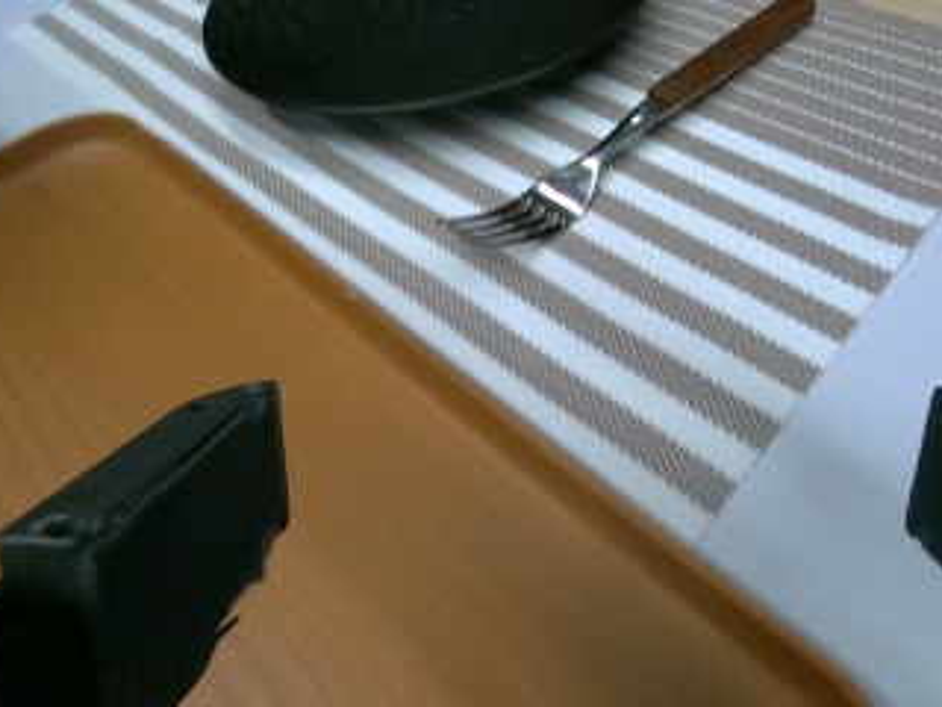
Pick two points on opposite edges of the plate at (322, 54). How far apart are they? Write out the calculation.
Physical span ≈ 16.1 cm
Edges: (210, 57), (587, 57)
Span in the image = 587 - 210 = 377 px
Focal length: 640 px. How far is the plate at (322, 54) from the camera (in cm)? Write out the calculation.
Distance from the camera = focal length * physical span / span in the image = 640 * 16.1 / 377 = 27.3 cm
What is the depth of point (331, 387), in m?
0.192
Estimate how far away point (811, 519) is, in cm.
15.9
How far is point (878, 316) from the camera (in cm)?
19.1
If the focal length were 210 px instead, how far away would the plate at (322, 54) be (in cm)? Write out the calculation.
Distance from the camera = focal length * physical span / span in the image = 210 * 16.1 / 377 = 9.0 cm
